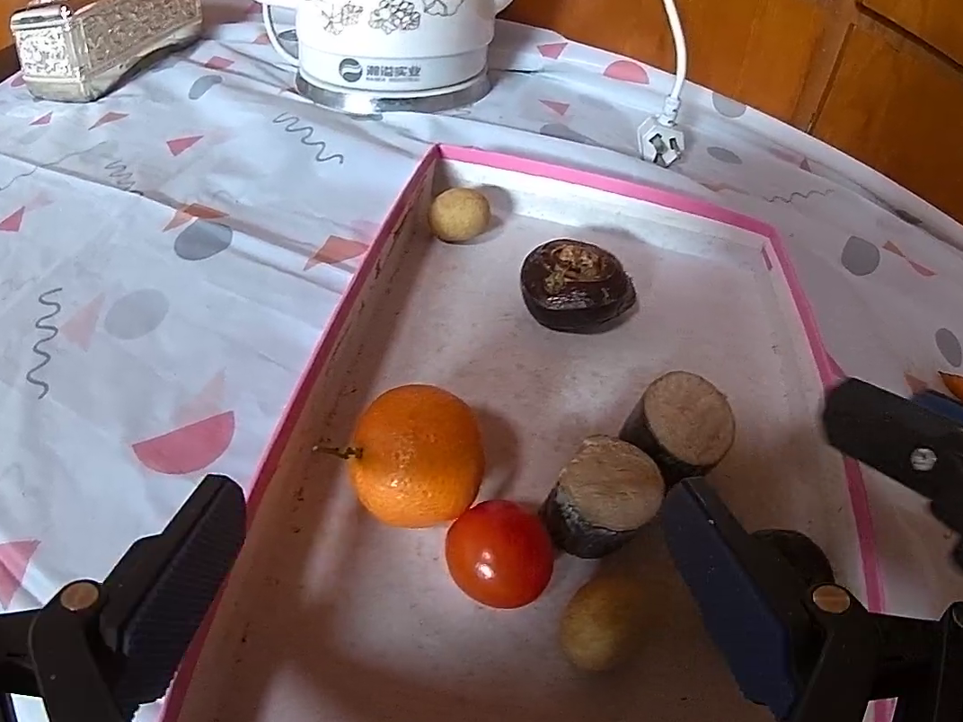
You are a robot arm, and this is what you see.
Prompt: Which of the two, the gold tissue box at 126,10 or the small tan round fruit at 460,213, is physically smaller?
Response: small tan round fruit

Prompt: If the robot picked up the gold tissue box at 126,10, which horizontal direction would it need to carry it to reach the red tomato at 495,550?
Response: right

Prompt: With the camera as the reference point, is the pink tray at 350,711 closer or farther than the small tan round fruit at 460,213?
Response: closer

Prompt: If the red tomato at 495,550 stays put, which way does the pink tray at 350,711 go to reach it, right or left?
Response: right

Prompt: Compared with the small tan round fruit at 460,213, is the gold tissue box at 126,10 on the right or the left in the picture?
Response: left

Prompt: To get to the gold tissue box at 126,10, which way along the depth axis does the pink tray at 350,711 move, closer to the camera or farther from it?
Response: farther

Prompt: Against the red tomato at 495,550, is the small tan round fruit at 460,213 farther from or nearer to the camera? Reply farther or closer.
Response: farther

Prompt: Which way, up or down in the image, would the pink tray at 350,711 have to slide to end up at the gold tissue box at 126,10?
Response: up

